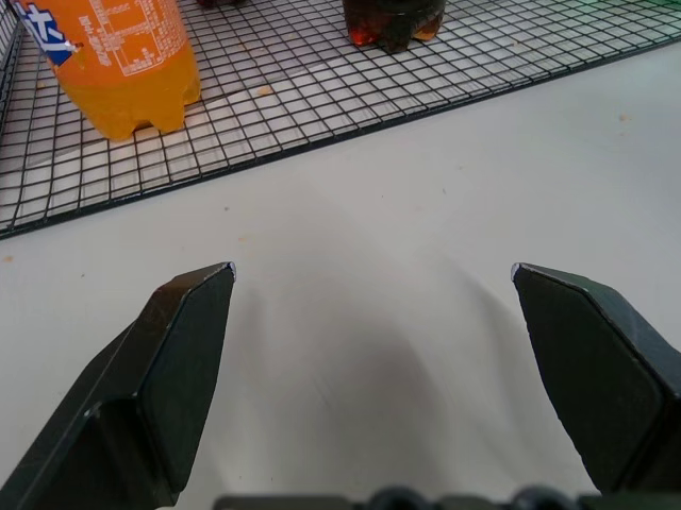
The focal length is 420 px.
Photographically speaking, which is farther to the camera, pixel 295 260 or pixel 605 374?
pixel 295 260

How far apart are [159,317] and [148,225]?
10.6 cm

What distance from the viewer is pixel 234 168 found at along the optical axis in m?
0.186

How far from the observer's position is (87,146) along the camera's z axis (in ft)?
0.682

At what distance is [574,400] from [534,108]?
16.6cm

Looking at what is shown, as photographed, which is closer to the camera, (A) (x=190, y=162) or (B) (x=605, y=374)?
(B) (x=605, y=374)

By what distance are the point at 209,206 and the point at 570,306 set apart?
137 millimetres

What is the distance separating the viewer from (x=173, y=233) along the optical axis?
0.530ft

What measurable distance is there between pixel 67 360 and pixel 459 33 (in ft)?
0.895

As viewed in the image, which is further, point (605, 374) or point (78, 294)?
point (78, 294)

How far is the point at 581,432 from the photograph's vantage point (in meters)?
0.076

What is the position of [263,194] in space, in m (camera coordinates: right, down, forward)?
(-0.032, -0.025, 0.174)

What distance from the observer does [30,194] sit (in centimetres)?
18.4

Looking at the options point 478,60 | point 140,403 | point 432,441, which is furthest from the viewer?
point 478,60

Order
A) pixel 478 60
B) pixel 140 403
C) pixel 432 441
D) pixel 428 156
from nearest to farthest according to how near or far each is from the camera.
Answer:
1. pixel 140 403
2. pixel 432 441
3. pixel 428 156
4. pixel 478 60

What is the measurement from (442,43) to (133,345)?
0.850 feet

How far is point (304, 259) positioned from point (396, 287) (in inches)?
1.32

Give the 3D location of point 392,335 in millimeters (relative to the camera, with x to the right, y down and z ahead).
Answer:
(16, 24, 126)

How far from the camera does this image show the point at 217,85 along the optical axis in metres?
0.240

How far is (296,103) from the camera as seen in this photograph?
22.0cm

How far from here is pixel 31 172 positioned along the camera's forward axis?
0.196m

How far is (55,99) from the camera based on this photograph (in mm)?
243

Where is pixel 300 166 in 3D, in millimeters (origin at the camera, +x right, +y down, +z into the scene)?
(-17, -39, 186)
